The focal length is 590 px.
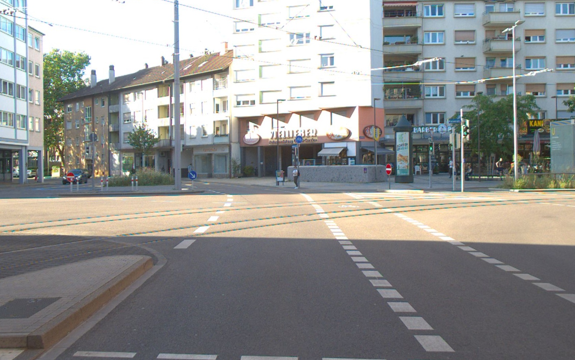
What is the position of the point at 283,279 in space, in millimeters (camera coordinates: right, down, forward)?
(-64, 1302, 8204)

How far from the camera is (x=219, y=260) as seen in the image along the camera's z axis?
31.7ft

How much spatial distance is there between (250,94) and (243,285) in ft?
206

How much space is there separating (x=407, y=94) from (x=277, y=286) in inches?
2353

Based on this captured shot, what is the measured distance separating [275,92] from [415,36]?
16230 mm

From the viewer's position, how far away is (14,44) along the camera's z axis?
5682 centimetres

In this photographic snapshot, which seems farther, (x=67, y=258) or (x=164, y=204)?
(x=164, y=204)

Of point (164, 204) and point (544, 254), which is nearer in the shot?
point (544, 254)

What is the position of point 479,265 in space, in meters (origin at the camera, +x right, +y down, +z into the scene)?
(3.10, 1.31, 9.62)

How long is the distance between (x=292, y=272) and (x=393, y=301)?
2153 millimetres

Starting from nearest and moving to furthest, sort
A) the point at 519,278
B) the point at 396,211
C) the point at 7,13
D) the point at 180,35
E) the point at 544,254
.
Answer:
the point at 519,278 → the point at 544,254 → the point at 7,13 → the point at 396,211 → the point at 180,35

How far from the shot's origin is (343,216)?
56.9ft

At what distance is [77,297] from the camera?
6325 mm

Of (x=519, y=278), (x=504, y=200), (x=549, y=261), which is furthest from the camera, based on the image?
(x=504, y=200)

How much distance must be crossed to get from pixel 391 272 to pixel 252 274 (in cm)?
209

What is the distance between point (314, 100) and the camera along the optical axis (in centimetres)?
6277

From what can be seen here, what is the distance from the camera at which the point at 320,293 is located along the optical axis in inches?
284

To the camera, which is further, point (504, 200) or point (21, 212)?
point (504, 200)

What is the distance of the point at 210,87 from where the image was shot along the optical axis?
2911 inches

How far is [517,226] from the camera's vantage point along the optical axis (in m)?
14.8

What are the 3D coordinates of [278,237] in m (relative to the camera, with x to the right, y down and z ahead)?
(-0.19, 1.18, 12.79)

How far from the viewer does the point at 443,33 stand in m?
63.3

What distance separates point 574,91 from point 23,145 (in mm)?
58268
